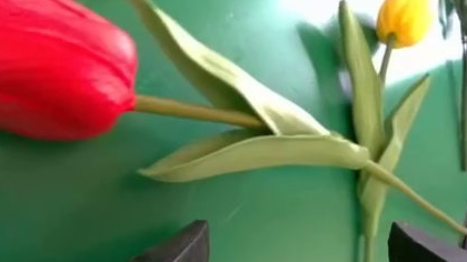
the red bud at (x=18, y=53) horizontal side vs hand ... left
